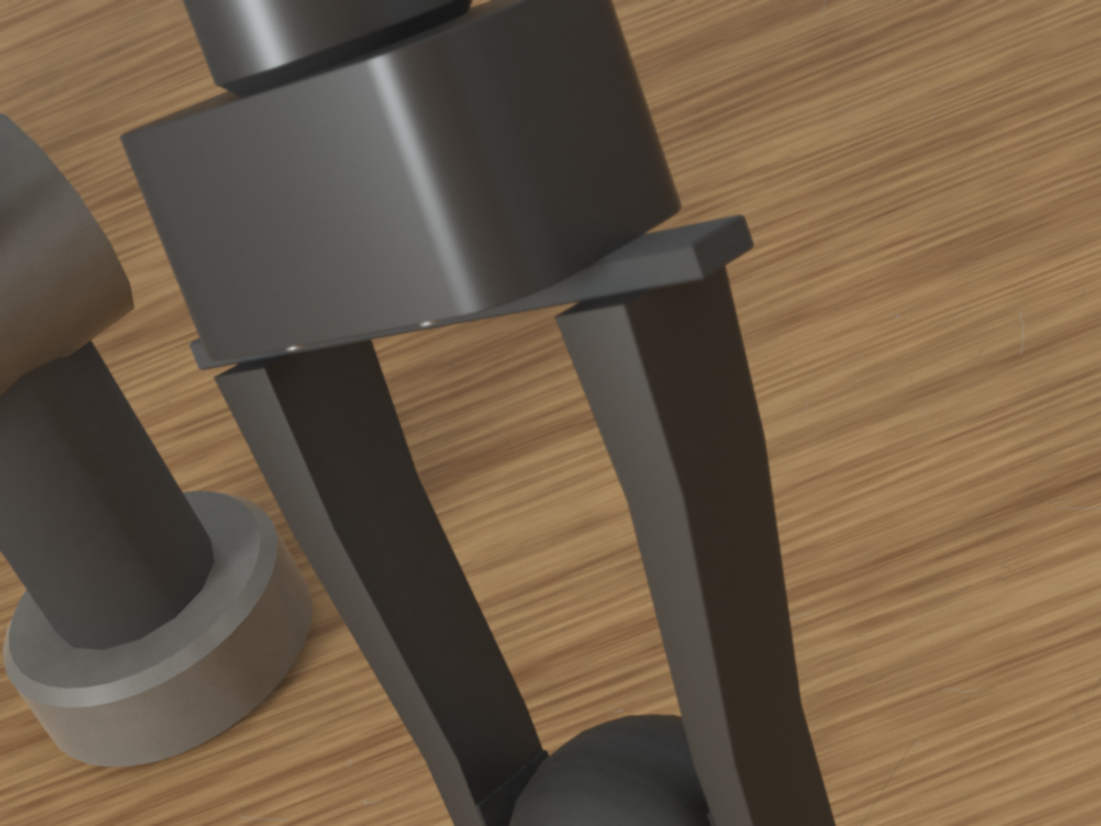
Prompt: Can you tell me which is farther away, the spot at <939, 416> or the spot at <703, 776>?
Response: the spot at <939, 416>

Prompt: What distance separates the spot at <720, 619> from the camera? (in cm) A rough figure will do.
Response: 36cm

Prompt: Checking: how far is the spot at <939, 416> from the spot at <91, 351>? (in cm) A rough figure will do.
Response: 25cm

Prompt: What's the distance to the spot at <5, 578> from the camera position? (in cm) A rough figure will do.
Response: 77cm

